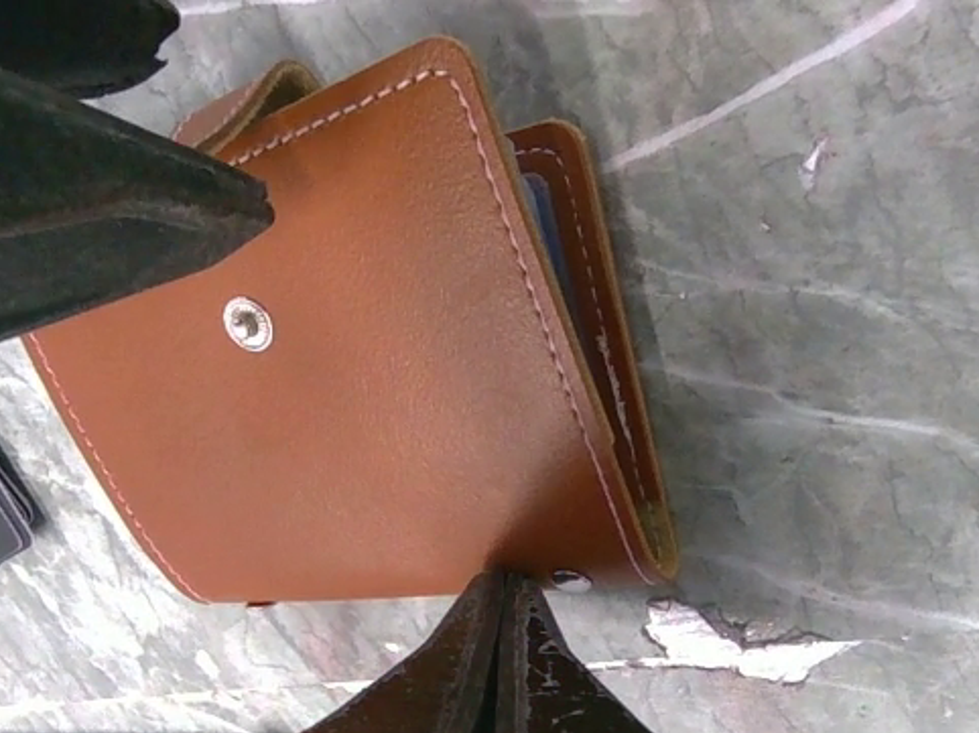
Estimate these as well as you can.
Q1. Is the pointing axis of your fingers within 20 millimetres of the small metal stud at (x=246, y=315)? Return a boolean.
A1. false

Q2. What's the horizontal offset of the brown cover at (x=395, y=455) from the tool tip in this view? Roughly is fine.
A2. 18 millimetres left

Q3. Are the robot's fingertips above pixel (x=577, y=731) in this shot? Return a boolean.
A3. true

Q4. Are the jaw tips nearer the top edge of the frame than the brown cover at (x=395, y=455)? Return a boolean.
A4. false

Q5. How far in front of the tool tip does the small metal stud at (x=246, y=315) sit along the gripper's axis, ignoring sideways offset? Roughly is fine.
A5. 27 millimetres

